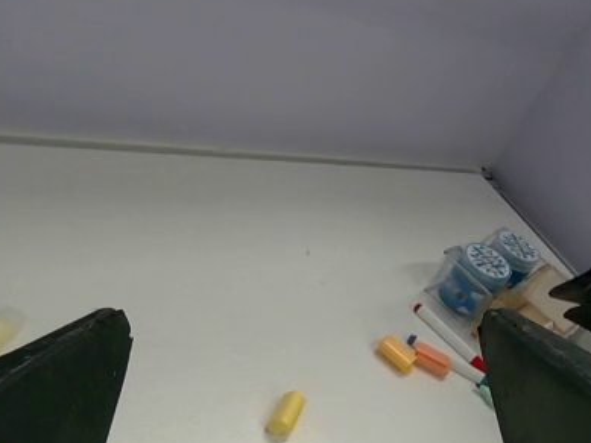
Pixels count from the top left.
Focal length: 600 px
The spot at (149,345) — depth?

The camera is separated from the spot at (149,345) by 53.6 cm.

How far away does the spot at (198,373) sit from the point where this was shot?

From the lens, the spot at (198,373) is about 52.9 cm away.

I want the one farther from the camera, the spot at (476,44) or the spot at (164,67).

Of the spot at (476,44) and the spot at (164,67), the more distant from the viewpoint is the spot at (476,44).

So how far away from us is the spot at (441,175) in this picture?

The range from the camera to the spot at (441,175) is 101.3 cm.

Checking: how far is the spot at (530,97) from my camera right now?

From the viewpoint of this photo, the spot at (530,97) is 104.0 cm away.

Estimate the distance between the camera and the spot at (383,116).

In this image, the depth of the spot at (383,116) is roughly 94.3 cm.

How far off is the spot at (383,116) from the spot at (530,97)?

distance from the spot at (530,97) to the spot at (383,116) is roughly 29.8 cm

